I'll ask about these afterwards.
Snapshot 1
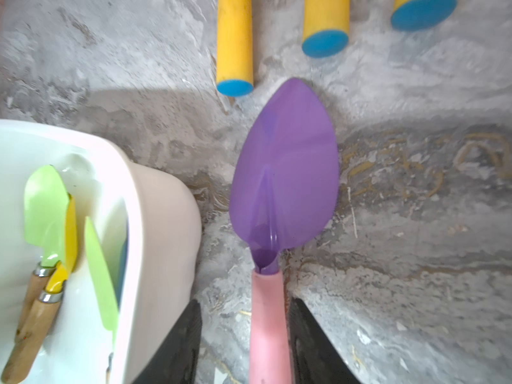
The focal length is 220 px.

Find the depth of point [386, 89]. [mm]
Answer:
122 mm.
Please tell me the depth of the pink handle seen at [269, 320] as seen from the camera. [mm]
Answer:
112 mm.
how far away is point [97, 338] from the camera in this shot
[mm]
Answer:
204 mm.
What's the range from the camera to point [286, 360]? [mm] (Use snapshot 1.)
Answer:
113 mm.
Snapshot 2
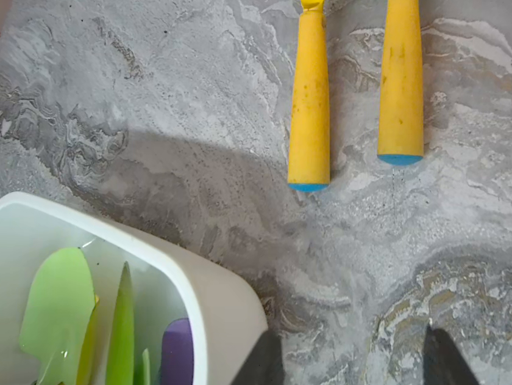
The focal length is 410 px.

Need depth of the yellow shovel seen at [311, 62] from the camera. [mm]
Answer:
236 mm.
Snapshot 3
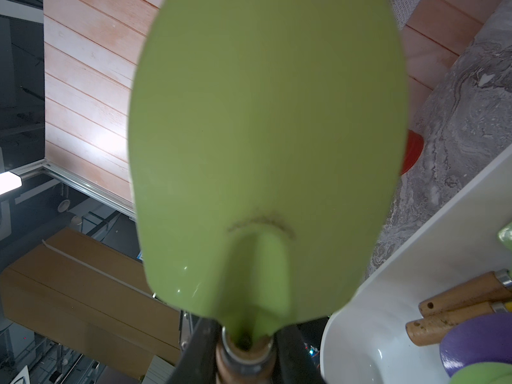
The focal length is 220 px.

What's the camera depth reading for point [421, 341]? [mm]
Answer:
231 mm.
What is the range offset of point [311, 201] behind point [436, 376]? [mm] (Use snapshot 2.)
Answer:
178 mm.
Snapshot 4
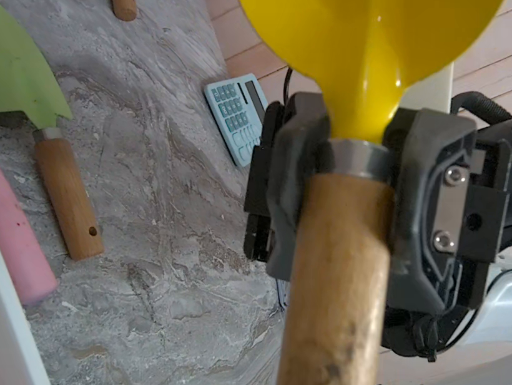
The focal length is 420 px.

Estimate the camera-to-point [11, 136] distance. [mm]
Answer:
334 mm.
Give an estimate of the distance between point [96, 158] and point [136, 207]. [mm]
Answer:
51 mm.
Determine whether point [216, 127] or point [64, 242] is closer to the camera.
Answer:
Point [64, 242].
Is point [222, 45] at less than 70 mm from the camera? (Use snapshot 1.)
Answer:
No.
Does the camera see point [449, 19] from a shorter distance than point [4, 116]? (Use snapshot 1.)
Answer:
Yes.
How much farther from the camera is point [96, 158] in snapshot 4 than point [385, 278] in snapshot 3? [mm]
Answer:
133 mm.
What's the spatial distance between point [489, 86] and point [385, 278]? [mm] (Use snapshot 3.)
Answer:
295 mm.
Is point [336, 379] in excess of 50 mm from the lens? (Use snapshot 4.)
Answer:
Yes.
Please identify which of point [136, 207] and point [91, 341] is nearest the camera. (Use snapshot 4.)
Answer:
Point [91, 341].
